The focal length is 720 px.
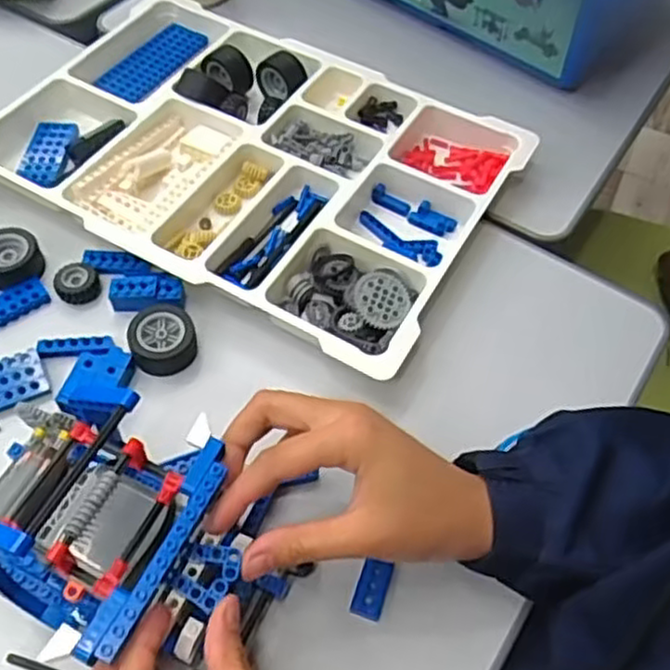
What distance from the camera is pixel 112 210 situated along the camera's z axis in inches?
20.45

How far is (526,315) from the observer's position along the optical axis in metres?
0.503

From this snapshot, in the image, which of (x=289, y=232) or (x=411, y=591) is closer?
(x=411, y=591)

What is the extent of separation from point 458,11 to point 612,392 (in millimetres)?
373

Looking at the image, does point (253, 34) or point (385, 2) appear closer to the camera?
point (253, 34)

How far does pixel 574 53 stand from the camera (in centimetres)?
62.7

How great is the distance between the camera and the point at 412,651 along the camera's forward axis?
0.382 meters

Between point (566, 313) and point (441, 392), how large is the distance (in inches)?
4.41

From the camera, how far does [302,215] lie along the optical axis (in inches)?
21.06

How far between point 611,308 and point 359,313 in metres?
0.184

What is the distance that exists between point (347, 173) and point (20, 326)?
26.5 centimetres

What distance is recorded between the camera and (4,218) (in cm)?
53.1

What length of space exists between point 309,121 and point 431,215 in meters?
0.131

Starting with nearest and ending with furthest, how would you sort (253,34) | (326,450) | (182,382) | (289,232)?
(326,450) → (182,382) → (289,232) → (253,34)

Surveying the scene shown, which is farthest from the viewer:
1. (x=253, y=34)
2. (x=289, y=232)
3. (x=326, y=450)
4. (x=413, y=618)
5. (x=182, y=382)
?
(x=253, y=34)

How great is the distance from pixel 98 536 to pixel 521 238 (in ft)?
1.201

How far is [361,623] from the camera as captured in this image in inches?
15.31

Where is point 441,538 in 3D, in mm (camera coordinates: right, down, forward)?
(51, 98, 352)

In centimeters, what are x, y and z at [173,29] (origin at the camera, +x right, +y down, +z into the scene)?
(-14.7, -27.9, 64.4)

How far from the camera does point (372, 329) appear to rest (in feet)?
1.554

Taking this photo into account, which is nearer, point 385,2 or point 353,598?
point 353,598

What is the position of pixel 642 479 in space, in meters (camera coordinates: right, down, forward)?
(0.158, 0.074, 0.376)

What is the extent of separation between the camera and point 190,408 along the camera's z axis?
0.459 metres
